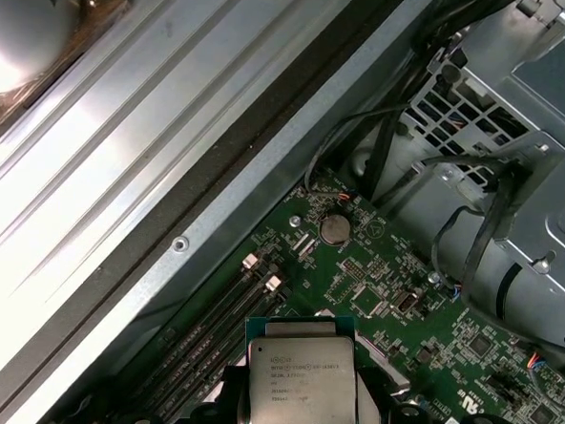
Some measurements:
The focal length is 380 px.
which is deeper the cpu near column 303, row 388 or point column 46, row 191 Point column 46, row 191
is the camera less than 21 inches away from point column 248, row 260 Yes
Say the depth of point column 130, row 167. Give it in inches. 11.3 inches
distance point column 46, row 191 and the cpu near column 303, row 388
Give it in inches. 10.0 inches
